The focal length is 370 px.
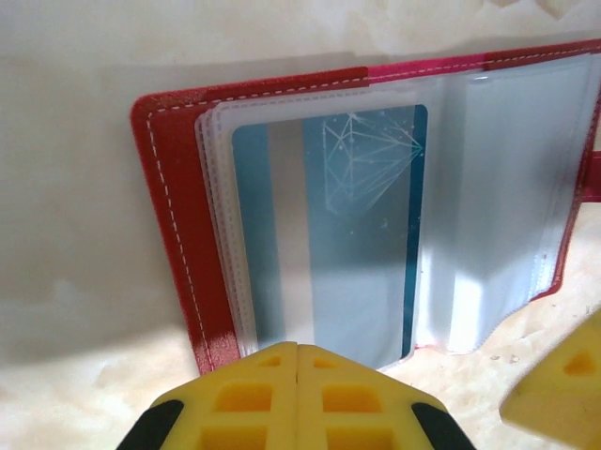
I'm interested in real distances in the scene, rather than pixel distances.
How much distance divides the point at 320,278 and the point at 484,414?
14.8cm

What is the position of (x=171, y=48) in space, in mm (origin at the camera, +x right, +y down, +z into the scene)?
(-27, -39, 79)

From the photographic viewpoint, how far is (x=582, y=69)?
12.0 cm

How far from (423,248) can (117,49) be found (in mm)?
99

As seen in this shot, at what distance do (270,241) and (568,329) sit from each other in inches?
7.37

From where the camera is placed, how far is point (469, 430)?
187 mm

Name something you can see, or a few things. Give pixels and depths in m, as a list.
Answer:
- wallet (169,216): 0.086 m
- card (357,244): 0.104 m

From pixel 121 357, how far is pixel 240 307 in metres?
0.035

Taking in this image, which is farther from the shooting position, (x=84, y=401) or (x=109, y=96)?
(x=84, y=401)

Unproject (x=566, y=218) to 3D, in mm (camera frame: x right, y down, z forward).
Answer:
(111, -4, 149)

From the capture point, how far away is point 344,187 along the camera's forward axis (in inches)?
3.76

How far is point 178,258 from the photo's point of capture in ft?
0.296

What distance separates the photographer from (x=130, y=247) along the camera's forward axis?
0.295 feet

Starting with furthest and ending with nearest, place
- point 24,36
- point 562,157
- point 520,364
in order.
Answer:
point 520,364, point 562,157, point 24,36

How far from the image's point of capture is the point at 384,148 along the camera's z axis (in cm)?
9.7

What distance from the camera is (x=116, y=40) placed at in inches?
2.95

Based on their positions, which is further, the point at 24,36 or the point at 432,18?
the point at 432,18

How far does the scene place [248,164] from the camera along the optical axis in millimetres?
85
